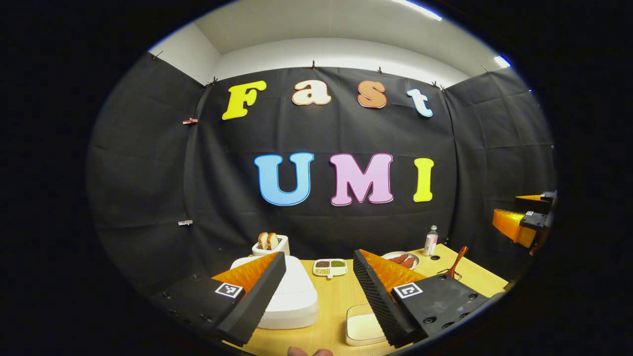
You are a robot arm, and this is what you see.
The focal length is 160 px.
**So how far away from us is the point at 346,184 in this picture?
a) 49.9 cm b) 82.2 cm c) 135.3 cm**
b

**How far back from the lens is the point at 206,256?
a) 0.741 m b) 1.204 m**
a

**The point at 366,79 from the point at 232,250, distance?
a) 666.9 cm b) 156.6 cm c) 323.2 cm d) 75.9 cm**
b

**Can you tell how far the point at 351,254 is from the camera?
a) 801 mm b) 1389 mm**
a

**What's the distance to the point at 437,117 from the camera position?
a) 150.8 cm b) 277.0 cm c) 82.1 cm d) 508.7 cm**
c

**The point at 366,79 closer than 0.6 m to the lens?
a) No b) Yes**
a

